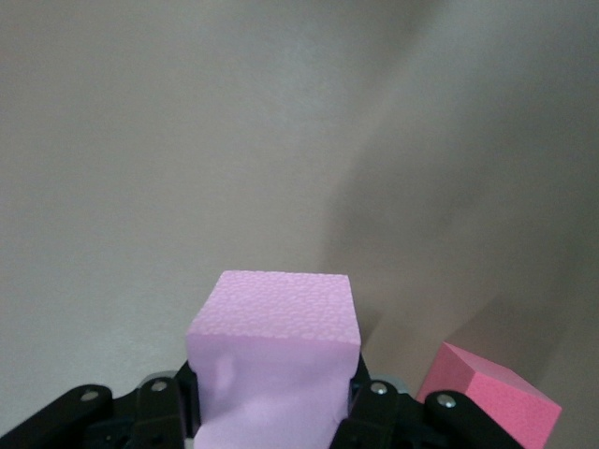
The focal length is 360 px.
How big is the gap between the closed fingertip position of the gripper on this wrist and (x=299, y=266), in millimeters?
128

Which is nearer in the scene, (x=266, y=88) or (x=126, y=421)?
(x=126, y=421)

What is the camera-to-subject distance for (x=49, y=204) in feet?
0.950

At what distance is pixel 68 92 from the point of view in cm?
28.3

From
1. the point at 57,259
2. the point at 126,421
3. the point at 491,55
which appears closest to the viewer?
the point at 126,421

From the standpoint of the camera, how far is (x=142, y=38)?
10.94 inches

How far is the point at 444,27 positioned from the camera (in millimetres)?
271

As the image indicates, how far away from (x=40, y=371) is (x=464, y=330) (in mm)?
350

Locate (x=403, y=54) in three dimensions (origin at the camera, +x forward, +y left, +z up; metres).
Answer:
(0.273, -0.077, 0.132)

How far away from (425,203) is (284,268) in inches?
4.77

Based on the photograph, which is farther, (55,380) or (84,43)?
(55,380)

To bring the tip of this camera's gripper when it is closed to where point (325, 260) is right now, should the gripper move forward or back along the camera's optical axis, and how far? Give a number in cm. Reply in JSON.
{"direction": "forward", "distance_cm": 12.3}

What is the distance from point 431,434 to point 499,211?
0.224 metres

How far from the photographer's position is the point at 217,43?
27.7 centimetres

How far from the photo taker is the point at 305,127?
0.280 m

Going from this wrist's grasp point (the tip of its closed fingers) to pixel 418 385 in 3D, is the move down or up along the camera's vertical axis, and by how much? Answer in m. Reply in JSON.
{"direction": "down", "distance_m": 0.065}

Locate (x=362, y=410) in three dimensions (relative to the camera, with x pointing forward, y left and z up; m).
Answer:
(0.102, -0.017, -0.051)

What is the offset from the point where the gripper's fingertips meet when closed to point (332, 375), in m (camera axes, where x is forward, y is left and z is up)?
(-0.043, -0.020, 0.013)

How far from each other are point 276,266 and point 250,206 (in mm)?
52

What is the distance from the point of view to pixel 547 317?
28.5cm

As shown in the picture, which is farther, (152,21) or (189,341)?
(152,21)

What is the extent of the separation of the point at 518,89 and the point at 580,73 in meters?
0.047

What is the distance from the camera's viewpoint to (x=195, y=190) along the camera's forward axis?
286 millimetres

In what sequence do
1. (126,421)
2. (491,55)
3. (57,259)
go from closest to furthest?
(126,421), (491,55), (57,259)

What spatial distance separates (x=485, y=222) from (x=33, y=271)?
1.198 feet

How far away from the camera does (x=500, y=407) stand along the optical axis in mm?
229

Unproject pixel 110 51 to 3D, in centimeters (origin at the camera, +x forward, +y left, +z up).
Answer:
(27.9, 14.9, 13.7)
